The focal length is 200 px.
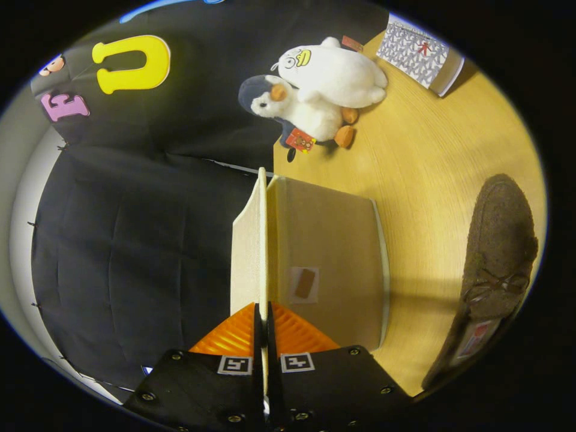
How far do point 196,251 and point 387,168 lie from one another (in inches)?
32.65

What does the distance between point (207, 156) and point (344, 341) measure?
3.220 feet

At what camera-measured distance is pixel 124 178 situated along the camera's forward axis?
0.717 meters

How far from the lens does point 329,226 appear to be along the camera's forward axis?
203mm

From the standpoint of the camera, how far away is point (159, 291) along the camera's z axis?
0.688 m

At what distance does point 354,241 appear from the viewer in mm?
218

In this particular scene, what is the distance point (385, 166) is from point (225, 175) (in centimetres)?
82.4

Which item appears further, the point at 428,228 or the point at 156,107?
the point at 156,107

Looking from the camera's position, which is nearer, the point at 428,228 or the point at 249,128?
the point at 428,228

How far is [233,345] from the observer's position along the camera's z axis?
0.077 metres

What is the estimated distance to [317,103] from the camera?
0.284 metres

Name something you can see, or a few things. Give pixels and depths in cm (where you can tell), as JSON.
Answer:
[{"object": "pale wooden desk", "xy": [435, 156]}, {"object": "storage box", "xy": [333, 264], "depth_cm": 18.9}, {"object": "white patterned box", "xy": [420, 54]}, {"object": "brown suede loafer", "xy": [498, 258]}, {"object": "navy-and-white plush penguin", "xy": [291, 111], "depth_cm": 30.1}, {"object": "white plush duck", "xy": [336, 75]}]

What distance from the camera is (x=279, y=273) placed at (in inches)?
6.10

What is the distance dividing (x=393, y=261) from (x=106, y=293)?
43.19 inches

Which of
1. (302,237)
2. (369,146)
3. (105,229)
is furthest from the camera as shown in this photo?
(105,229)

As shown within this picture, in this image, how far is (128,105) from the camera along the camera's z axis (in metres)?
0.436

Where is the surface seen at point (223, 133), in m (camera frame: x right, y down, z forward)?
(-0.250, -0.390, 0.707)

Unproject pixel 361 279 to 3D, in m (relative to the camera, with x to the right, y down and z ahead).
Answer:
(0.086, 0.082, 0.204)
